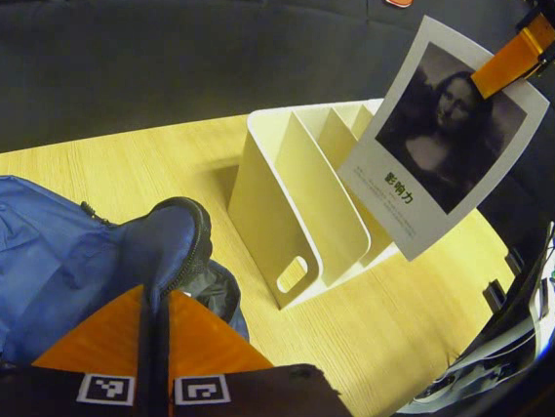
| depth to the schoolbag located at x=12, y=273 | 24.6 cm. |
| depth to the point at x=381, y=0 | 57.5 cm. |
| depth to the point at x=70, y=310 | 25.3 cm. |
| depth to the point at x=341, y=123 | 49.0 cm. |
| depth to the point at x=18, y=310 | 23.3 cm. |
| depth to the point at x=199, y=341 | 9.5 cm. |
